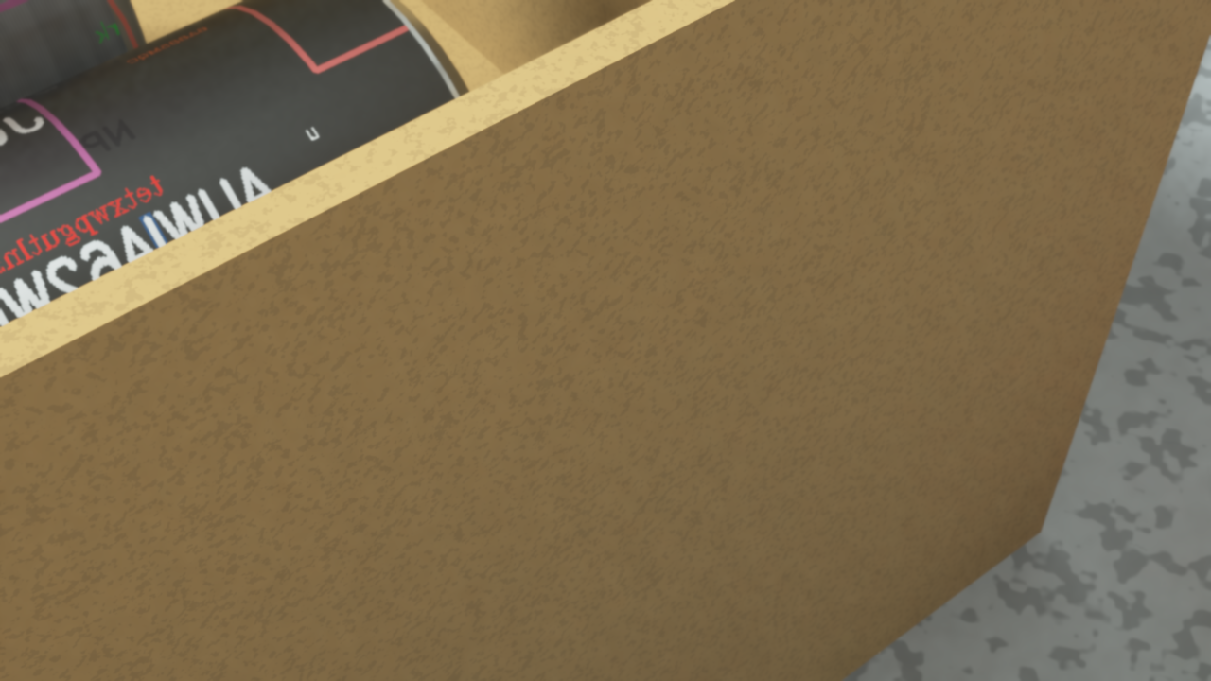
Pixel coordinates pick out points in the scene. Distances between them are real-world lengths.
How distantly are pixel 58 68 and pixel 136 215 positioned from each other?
0.217 ft

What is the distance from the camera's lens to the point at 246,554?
17.4 cm

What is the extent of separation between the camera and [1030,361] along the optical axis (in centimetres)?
27.7

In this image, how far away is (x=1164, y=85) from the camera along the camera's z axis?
0.245 meters

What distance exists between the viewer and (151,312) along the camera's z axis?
14.4cm

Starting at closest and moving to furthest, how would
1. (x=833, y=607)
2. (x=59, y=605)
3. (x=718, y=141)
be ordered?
(x=59, y=605) → (x=718, y=141) → (x=833, y=607)

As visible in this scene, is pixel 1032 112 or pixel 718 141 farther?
pixel 1032 112

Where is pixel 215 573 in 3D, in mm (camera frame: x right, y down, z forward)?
(-38, 23, 172)

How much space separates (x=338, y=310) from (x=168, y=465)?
0.020 metres

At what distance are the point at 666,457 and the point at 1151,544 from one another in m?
0.151

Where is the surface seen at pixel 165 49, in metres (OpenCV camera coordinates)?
(-0.077, -0.051, 0.309)

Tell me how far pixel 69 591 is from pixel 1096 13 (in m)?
0.138

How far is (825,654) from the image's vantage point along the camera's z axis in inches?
11.81

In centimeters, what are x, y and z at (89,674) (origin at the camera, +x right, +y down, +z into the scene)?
(-4.9, 3.2, 16.9)

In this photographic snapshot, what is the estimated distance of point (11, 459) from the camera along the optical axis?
14.4cm

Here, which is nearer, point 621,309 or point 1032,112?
point 621,309

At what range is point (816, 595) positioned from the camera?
28.0cm

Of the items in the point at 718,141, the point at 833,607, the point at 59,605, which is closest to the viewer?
the point at 59,605

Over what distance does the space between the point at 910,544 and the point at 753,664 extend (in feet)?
0.113

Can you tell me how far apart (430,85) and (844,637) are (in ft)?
0.389

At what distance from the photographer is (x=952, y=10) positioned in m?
0.196

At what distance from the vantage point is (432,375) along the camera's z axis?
17.5 cm

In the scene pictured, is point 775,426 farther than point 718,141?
Yes
